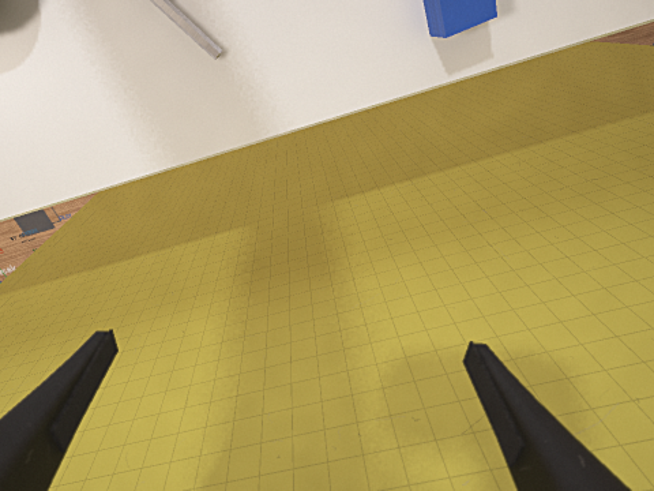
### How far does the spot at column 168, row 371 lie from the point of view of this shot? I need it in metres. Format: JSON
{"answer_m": 0.247}

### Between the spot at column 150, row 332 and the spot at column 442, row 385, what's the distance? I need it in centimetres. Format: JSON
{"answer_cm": 21.0}

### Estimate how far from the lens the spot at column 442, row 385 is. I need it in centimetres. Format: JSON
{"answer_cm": 19.4}

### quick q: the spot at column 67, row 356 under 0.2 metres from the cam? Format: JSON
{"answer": false}

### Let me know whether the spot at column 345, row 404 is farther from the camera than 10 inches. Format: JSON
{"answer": false}

